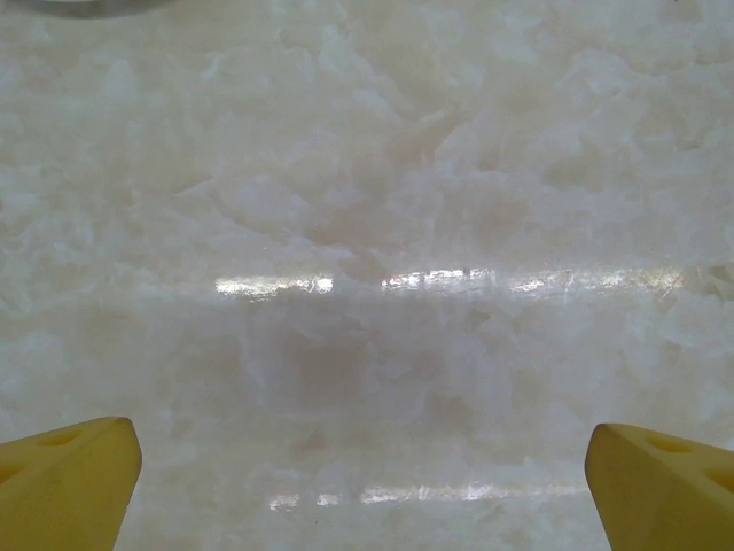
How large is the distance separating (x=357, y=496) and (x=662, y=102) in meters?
0.267

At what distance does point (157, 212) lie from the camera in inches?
9.36

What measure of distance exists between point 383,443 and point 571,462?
104 millimetres

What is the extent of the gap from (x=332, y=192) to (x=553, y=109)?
12.5 centimetres

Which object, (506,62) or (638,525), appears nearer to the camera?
(638,525)

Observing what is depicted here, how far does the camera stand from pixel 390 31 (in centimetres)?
23.4

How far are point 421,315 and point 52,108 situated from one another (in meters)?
0.223

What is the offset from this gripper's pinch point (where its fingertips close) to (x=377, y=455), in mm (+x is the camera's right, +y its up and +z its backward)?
(9, -61, -151)

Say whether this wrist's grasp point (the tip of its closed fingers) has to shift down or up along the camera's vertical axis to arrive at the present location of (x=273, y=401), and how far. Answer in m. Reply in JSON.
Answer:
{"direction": "down", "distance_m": 0.031}

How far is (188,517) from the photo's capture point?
0.246 m

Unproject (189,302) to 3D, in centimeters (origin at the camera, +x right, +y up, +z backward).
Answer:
(-9.0, -1.2, -24.0)

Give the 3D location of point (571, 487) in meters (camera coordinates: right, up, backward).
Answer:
(0.117, -0.115, -0.247)

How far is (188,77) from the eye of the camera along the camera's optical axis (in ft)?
0.768

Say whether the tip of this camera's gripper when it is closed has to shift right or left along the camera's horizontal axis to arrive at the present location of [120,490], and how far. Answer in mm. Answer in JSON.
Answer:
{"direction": "left", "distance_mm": 48}

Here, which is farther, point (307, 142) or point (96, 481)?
point (307, 142)

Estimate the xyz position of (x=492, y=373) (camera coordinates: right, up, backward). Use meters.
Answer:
(0.072, -0.051, -0.243)

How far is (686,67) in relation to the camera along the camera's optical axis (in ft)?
0.774

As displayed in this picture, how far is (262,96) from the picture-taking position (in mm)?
235

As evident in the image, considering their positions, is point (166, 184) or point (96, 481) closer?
point (96, 481)

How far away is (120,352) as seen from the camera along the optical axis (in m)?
0.241

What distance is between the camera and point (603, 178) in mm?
239

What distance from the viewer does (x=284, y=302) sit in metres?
0.241

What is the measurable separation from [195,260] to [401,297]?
11.1 cm

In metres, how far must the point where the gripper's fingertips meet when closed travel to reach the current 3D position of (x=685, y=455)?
0.058

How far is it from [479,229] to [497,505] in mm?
152
